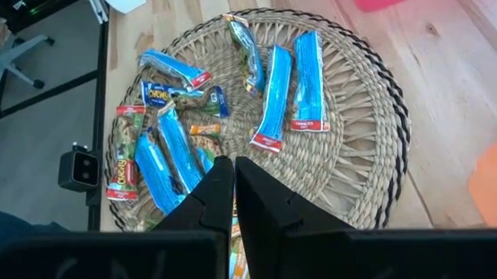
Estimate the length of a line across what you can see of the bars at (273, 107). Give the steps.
Real size ≈ 12.2 cm
Endpoints: (265, 148), (286, 49)
Size in the image = √((286 - 265)² + (148 - 49)²) = 101 px
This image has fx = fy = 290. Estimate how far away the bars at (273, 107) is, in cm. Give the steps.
Distance from the camera = focal length · real size / size in the image = 290 · 12.2 / 101 = 35.0 cm
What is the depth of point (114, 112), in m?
0.452
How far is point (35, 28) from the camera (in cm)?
228.8
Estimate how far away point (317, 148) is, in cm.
31.2
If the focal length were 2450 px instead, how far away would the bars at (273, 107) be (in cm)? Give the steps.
Distance from the camera = focal length · real size / size in the image = 2450 · 12.2 / 101 = 295.9 cm
